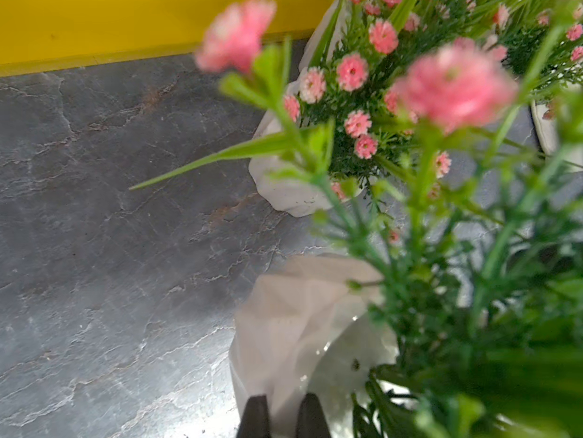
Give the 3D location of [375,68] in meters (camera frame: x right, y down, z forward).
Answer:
(0.035, -0.060, 0.141)

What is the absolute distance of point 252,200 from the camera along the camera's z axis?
27.3 centimetres

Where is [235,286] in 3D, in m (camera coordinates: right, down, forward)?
(-0.046, 0.052, 0.255)

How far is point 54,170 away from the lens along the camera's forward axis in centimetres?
21.9

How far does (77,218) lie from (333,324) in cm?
21.2

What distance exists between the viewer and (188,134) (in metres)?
0.260

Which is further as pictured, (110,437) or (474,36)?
(110,437)

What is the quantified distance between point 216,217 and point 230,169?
4.1cm

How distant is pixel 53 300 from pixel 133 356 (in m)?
0.065

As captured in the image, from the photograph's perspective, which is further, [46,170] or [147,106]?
[147,106]

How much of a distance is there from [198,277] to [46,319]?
0.103 meters

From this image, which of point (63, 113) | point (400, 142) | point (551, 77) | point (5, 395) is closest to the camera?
point (400, 142)

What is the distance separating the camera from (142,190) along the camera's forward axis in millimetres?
239

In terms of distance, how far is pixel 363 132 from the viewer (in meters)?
0.136

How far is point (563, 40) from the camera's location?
248 millimetres

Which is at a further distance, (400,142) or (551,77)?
(551,77)

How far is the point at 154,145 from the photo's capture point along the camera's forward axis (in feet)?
0.814

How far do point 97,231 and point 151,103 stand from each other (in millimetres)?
104

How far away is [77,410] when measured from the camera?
0.201 meters

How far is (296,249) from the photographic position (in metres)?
0.281

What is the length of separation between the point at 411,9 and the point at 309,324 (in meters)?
0.133

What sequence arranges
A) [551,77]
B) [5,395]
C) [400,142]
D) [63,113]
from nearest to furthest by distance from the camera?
[400,142] → [5,395] → [63,113] → [551,77]

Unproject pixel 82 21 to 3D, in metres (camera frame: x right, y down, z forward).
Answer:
(-0.156, -0.136, 0.233)
